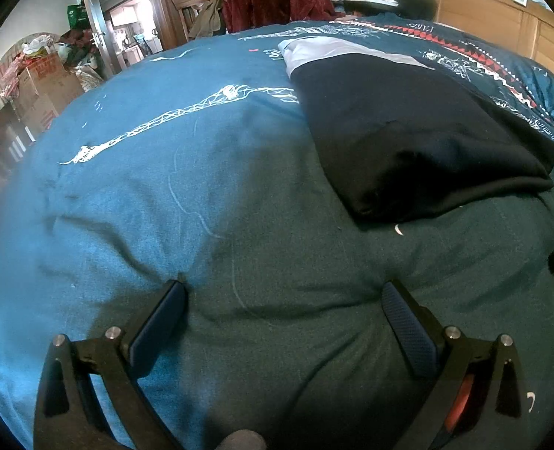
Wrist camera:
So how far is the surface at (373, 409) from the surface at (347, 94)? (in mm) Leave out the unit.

194

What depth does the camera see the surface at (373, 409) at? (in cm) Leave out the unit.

6.3

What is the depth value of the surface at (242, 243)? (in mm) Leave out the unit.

111

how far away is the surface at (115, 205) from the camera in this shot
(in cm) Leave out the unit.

13.5

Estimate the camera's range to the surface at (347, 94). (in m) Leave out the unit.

0.151

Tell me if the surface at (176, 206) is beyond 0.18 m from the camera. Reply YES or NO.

NO

